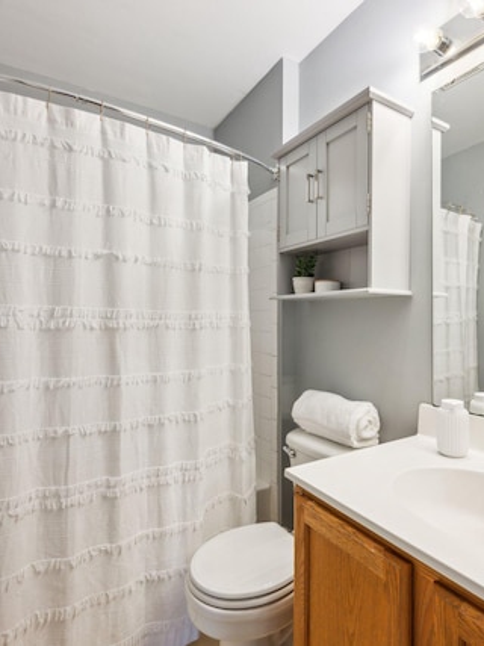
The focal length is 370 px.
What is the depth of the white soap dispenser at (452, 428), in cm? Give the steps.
Edge pixels: (452, 398), (452, 458)
Actual span: about 17.2 cm
Span in pixels = 458 - 398 = 60 px
Distance = focal length * actual span / span in pixels = 370 * 17.2 / 60 = 106.1 cm
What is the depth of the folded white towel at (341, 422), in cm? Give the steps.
Edge pixels: (292, 408), (379, 430)
Actual span: about 34.3 cm
Span in pixels = sqrt((379 - 292)^2 + (430 - 408)^2) = 90 px
Distance = focal length * actual span / span in pixels = 370 * 34.3 / 90 = 141.0 cm
